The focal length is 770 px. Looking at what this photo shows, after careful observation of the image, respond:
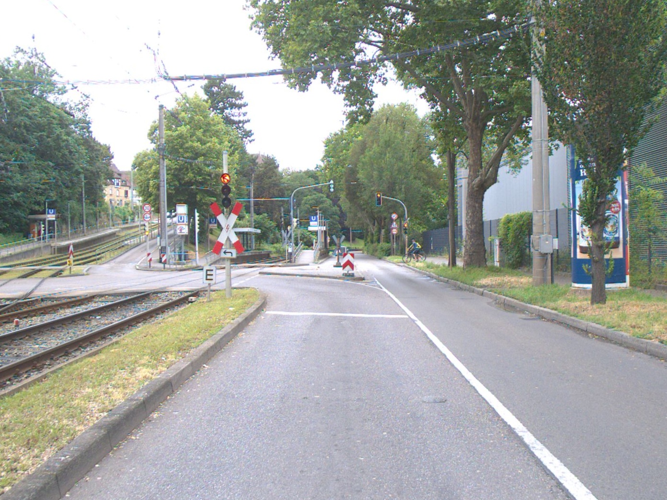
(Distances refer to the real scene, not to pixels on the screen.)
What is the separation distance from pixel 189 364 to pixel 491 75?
20.6 m

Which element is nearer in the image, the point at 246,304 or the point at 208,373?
the point at 208,373

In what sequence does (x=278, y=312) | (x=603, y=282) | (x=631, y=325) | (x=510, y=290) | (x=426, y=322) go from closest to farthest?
(x=631, y=325), (x=426, y=322), (x=278, y=312), (x=603, y=282), (x=510, y=290)

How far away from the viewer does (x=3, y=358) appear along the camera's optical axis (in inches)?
464

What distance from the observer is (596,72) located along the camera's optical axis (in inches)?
581

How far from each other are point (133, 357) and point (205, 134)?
65220mm

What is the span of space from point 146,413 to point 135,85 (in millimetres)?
17772

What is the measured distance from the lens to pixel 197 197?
230 ft

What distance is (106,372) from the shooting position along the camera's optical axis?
8.15 meters

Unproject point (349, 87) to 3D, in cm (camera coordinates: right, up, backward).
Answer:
(56, 548, -2717)

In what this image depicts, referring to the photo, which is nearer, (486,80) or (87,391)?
(87,391)

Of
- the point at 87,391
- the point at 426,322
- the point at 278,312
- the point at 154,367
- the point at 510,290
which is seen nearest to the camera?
the point at 87,391

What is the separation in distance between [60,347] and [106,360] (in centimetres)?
387

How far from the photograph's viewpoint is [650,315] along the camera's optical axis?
546 inches

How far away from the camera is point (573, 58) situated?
1520 cm

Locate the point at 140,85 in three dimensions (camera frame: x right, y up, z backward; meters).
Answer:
(-5.65, 4.60, -22.81)

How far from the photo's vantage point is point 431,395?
7.79m

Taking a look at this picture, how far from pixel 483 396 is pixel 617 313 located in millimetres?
7834

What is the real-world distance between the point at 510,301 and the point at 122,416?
633 inches

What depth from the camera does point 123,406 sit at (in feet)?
21.3

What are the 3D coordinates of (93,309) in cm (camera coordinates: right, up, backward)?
(-627, -147, -2048)

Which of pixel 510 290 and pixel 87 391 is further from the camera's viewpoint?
pixel 510 290

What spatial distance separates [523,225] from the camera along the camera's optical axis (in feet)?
125
